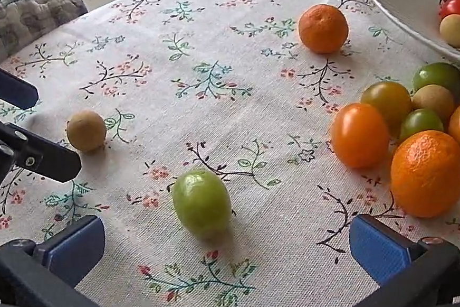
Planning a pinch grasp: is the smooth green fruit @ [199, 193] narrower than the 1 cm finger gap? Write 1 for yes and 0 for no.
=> 0
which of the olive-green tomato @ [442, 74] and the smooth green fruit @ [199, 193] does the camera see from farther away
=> the olive-green tomato
